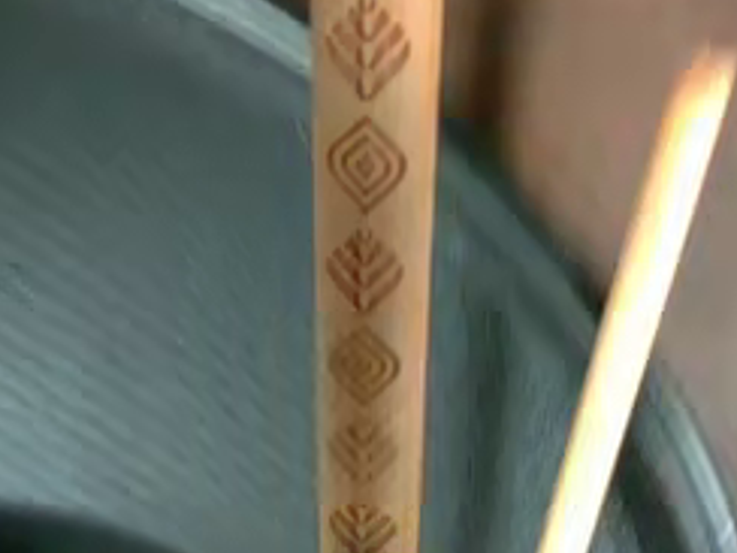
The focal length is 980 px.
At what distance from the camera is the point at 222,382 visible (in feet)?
0.610

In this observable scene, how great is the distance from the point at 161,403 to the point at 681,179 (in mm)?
104

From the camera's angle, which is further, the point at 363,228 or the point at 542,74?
the point at 542,74

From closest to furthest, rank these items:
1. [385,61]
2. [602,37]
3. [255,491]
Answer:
[385,61] < [602,37] < [255,491]

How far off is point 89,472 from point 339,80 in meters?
0.148

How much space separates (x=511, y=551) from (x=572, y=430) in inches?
1.16

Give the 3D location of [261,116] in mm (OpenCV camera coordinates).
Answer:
(-18, -27, 167)

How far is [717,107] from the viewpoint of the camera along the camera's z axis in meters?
0.164

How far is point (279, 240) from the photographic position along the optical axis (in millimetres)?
175

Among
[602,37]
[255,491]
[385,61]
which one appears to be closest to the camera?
[385,61]

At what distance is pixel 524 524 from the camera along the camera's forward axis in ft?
0.624

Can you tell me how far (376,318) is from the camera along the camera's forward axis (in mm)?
73

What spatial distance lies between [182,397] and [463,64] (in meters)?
0.081

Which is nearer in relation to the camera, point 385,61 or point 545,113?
point 385,61

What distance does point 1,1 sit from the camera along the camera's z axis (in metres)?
0.163

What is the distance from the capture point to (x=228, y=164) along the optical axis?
0.171m

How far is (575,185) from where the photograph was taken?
0.171 metres

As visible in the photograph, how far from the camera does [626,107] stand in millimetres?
166

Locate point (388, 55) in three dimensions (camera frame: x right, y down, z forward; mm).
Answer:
(1, -15, 67)

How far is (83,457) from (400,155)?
145 mm

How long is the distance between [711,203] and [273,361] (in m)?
0.083

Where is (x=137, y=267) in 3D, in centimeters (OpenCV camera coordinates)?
(-4.2, -0.2, 17.9)
